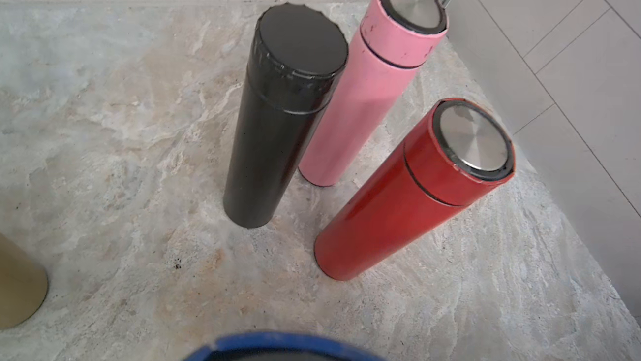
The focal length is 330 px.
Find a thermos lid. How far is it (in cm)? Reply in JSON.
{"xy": [300, 44], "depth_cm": 20.5}
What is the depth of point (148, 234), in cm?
35.6
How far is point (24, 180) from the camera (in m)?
0.35
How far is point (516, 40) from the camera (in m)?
0.58
